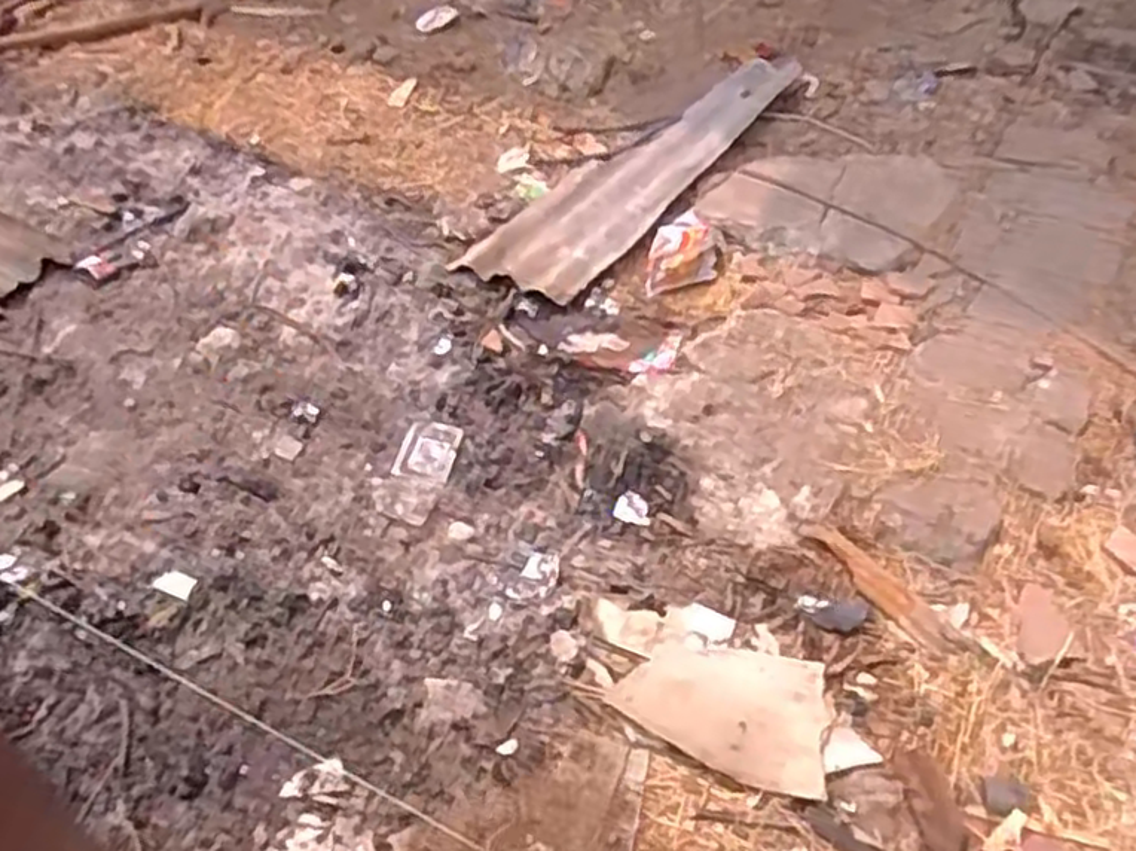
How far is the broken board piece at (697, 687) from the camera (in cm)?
99.7
